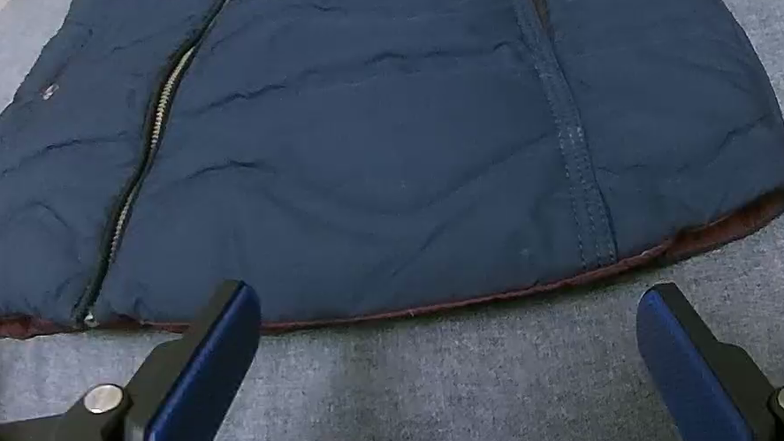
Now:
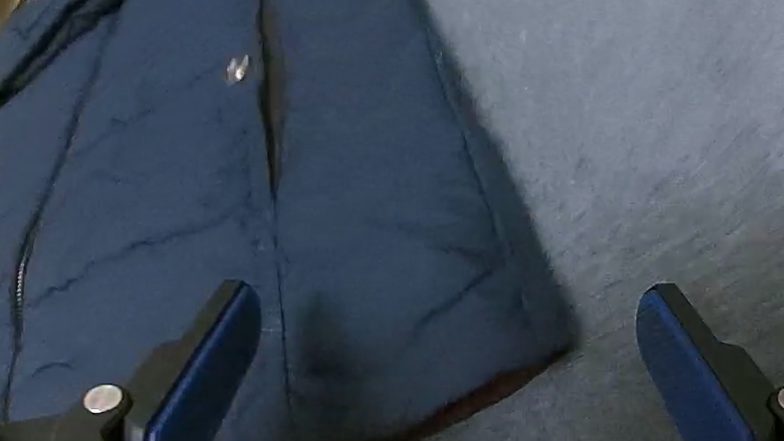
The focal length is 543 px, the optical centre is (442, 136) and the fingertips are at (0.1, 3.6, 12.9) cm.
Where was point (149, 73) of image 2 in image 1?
out of view
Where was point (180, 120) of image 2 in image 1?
out of view
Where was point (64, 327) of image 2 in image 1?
[248, 132]
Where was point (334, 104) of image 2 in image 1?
out of view
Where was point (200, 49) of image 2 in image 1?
out of view
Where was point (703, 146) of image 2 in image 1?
out of view
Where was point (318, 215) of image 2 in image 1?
[603, 58]
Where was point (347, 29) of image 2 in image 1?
out of view
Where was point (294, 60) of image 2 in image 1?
out of view
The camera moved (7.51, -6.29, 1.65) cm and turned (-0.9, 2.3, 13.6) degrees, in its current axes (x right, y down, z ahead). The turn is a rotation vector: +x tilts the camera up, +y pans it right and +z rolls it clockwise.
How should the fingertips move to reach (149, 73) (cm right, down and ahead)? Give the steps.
Same point in image 1: out of view, so can't triangulate
Depth ~ 25.7 cm
Right of the camera ~ -15.6 cm
Down from the camera ~ -3.4 cm
Offset = (right, down, depth) - fingertips = (-15.6, -3.4, 25.7) - (0.1, 3.6, 12.9) = (-15.7, -7.0, 12.8) cm
Is that point where the fingertips would close? no
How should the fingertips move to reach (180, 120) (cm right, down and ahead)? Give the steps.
Same point in image 1: out of view, so can't triangulate
Depth ~ 21.3 cm
Right of the camera ~ -11.2 cm
Down from the camera ~ -0.7 cm
Offset = (right, down, depth) - fingertips = (-11.2, -0.7, 21.3) - (0.1, 3.6, 12.9) = (-11.3, -4.3, 8.4) cm
Is that point where the fingertips would close? no
